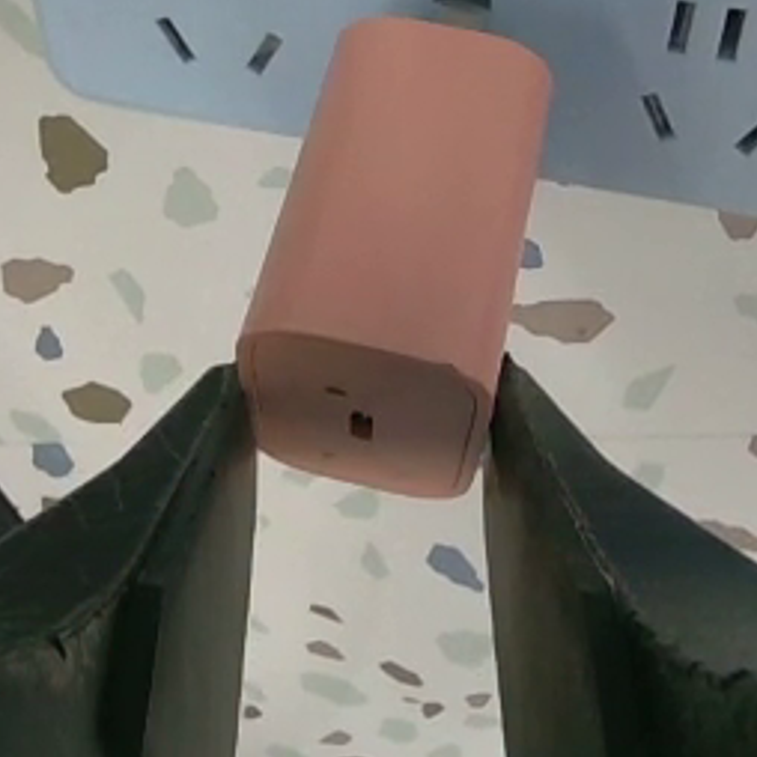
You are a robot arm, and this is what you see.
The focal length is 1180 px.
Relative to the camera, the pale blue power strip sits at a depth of 15 cm.
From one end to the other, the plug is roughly 5 cm.
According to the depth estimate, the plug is 12 cm from the camera.
